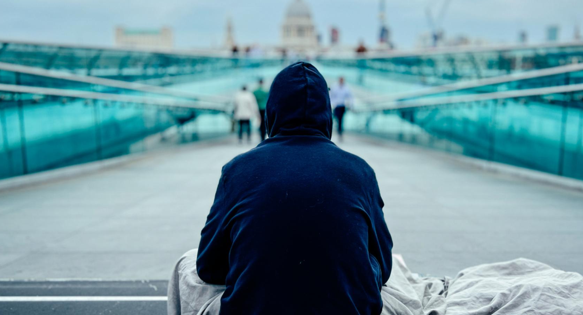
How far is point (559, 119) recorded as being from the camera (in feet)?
23.1

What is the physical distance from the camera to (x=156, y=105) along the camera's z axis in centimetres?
1099

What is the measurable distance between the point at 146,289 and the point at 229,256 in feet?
5.55

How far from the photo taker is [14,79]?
274 inches

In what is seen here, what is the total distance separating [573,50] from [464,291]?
7673 mm

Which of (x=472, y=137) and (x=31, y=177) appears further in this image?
(x=472, y=137)

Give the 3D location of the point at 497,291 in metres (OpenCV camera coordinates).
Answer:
(1.05, 0.68, 2.66)

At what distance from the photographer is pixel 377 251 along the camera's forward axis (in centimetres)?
204

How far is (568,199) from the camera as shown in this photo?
602 centimetres

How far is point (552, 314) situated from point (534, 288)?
0.17m

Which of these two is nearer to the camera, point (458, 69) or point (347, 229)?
point (347, 229)

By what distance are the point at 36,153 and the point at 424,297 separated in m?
6.13

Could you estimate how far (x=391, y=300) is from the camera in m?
2.32

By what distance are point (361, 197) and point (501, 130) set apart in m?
7.27

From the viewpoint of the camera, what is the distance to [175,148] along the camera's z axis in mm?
11928

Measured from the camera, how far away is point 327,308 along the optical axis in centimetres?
180

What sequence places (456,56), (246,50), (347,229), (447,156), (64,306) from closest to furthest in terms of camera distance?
1. (347,229)
2. (64,306)
3. (447,156)
4. (456,56)
5. (246,50)

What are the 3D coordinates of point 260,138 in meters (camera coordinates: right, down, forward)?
(-0.84, -0.52, 14.14)

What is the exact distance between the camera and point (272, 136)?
6.83ft

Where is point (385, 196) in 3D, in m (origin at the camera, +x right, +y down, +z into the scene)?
(1.13, 0.47, 6.28)

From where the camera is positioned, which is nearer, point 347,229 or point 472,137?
point 347,229

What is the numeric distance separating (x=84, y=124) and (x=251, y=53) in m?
17.4

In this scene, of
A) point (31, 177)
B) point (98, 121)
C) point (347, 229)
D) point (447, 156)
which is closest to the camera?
point (347, 229)
